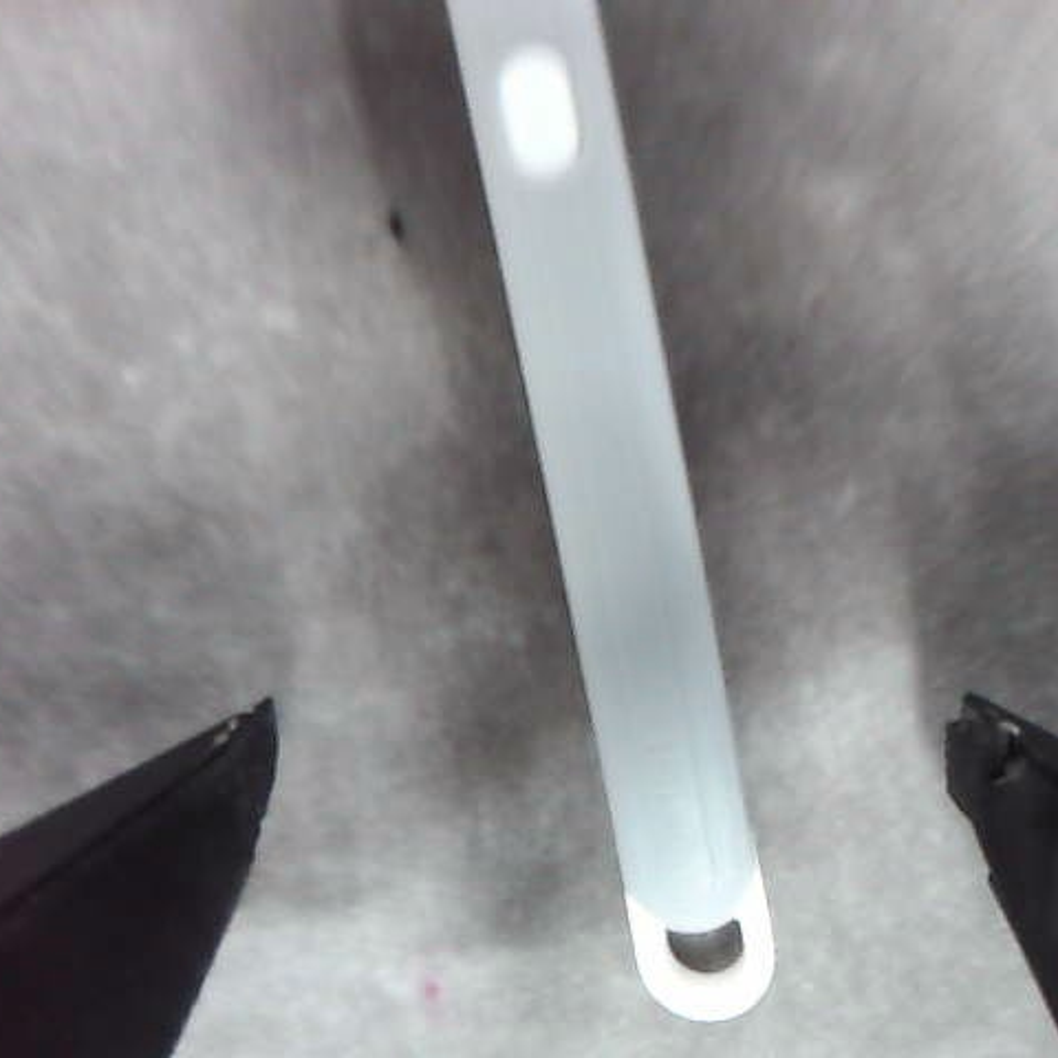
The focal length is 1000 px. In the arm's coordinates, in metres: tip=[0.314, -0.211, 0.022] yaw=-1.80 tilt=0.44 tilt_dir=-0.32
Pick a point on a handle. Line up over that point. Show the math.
Handle: pixel (613, 574)
Spot straight below the gripper: (617, 728)
Gap right in the picture ≈ 0.000 m
Gap up in the picture ≈ 0.022 m
Picture right, in the arm's axes = (cos(yaw), sin(yaw)) = (cos(-1.80), sin(-1.80)) = (-0.227, -0.974)
Picture up, in the arm's axes = (-sin(yaw), cos(yaw)) = (0.974, -0.227)
Move = gap right × picture right + gap up × picture up = 0.000 × (-0.227, -0.974) + 0.022 × (0.974, -0.227) = (0.021, -0.005) m
Goal = tip + move = (0.314, -0.211) + (0.021, -0.005) = (0.335, -0.216) m
Length of the move = √(0.021² + (-0.005)²) = 0.022 m
Lined up to begin with (within 0.02 m)? 0.022 ≥ 0.02, so no
